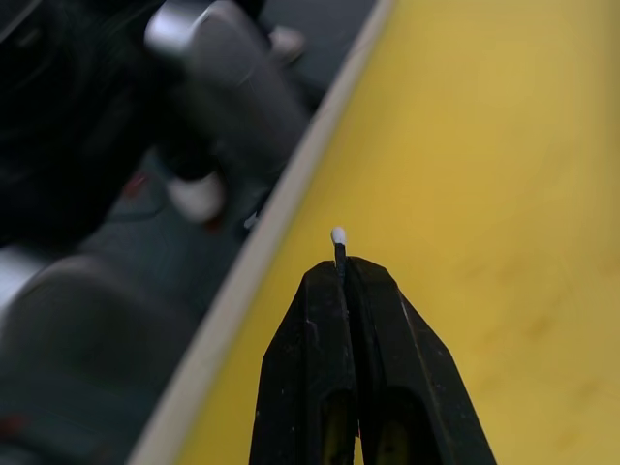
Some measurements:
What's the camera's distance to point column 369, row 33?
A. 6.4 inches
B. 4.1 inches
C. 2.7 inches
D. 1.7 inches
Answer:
A. 6.4 inches
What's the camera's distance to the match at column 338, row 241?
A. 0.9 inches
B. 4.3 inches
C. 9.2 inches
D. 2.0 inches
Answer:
B. 4.3 inches
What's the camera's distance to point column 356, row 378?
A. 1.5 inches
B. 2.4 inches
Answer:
B. 2.4 inches
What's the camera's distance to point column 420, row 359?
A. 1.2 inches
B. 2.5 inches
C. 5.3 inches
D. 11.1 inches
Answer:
B. 2.5 inches
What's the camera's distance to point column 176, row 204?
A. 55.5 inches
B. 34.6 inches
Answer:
B. 34.6 inches
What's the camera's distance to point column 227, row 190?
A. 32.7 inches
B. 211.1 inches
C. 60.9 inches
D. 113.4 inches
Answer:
A. 32.7 inches
